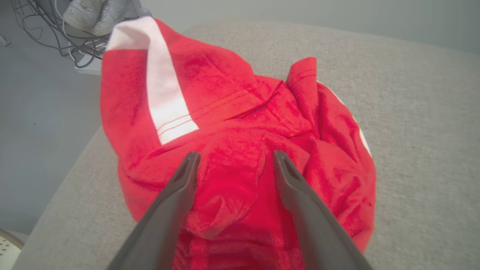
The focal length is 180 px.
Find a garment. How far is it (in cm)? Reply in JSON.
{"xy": [225, 94], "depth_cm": 14.7}
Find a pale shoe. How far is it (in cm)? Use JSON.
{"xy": [93, 15], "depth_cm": 79.0}
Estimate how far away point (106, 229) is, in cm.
13.3
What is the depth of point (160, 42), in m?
0.120
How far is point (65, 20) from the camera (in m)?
0.720
